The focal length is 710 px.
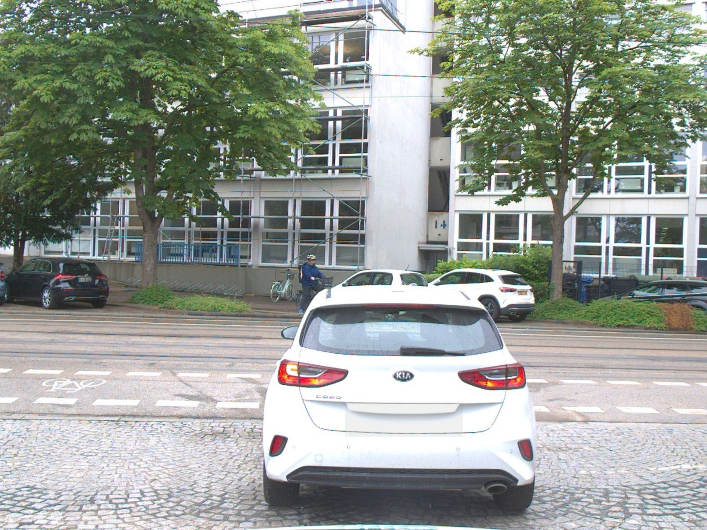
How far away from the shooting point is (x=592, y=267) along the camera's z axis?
35.2m

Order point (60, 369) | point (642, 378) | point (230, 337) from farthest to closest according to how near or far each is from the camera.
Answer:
point (230, 337) → point (642, 378) → point (60, 369)

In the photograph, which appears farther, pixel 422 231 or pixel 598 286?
pixel 422 231

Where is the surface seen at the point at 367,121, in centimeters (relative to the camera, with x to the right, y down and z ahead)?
(59, -581, 3033)

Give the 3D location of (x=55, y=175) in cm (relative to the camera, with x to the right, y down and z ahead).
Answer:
(-961, -277, 2291)

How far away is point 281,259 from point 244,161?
590 centimetres

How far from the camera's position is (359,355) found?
14.0ft

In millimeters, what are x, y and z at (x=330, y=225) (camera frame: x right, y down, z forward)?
(-1001, -1629, 30924)

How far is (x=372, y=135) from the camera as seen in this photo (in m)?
30.1

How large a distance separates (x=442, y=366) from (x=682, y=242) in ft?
108

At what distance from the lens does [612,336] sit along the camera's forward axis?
58.5 feet

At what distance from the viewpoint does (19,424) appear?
719 cm

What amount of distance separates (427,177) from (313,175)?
808cm

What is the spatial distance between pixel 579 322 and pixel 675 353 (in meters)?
8.08

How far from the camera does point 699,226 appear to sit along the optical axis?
1313 inches

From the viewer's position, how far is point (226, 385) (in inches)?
373

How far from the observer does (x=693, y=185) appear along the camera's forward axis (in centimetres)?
3339

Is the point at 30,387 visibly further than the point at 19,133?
No

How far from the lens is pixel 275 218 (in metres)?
31.5

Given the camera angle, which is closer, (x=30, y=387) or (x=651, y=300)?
(x=30, y=387)

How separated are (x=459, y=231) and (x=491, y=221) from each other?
1.70 meters

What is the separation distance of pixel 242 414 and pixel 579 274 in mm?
29439

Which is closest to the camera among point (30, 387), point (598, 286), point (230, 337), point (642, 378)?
point (30, 387)
